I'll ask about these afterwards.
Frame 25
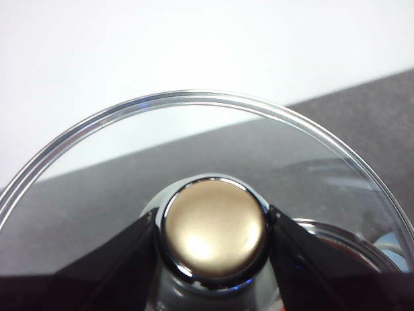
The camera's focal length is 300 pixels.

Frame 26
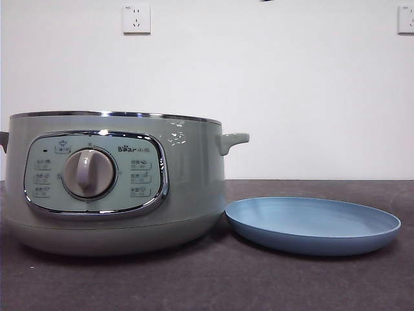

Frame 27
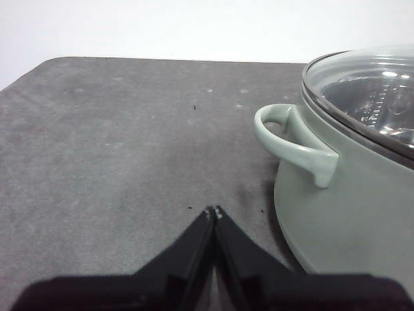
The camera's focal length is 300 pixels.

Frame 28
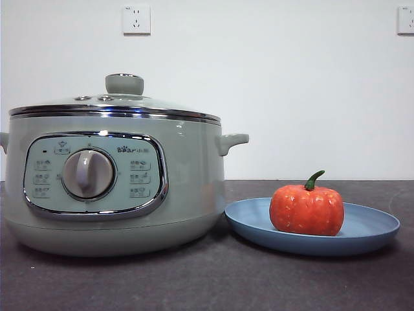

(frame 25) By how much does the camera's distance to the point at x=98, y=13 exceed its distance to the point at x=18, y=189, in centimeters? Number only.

44.4

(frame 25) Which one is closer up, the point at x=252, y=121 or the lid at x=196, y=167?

lid at x=196, y=167

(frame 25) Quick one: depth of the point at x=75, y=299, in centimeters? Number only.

6.3

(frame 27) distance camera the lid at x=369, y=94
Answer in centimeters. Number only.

29.8

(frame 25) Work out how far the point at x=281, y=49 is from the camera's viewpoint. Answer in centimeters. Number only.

75.1

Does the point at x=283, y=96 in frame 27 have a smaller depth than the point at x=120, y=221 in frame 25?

Yes.

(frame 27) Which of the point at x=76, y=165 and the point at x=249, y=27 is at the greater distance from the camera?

point at x=249, y=27

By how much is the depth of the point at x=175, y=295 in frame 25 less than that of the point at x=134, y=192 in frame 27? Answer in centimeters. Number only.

21.7

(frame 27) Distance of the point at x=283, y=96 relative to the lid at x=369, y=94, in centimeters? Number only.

27.0

